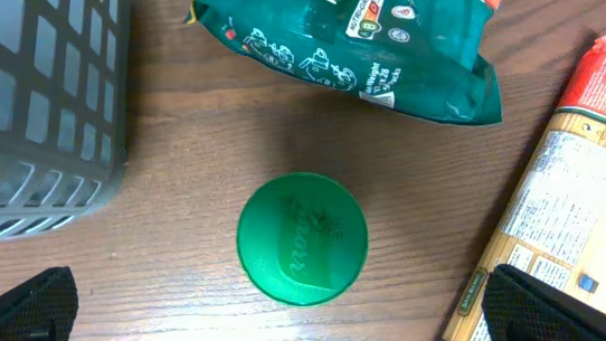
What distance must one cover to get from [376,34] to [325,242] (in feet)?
0.41

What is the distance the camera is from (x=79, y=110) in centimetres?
18.7

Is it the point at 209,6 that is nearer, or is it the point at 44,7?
the point at 44,7

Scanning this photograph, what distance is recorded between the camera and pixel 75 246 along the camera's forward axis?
0.26m

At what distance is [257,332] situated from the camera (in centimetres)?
25.0

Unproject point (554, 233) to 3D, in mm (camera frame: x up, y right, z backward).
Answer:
(-40, 159, -236)

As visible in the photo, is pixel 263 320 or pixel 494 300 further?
pixel 263 320

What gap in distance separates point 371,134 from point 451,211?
7.9 cm

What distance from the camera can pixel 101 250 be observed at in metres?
0.26

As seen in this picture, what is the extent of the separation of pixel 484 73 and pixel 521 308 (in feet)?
0.63

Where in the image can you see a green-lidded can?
(303, 238)

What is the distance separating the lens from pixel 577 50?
0.942 feet

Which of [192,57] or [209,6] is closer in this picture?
[209,6]

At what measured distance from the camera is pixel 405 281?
0.843 feet

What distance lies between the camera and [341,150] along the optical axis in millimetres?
273

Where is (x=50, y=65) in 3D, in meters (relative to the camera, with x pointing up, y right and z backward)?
(0.049, -0.117, -0.161)

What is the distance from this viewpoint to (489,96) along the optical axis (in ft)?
0.78

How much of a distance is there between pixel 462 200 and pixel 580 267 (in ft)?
0.25

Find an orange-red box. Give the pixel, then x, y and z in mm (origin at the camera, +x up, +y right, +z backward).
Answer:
[569, 224], at (-34, 169, -236)
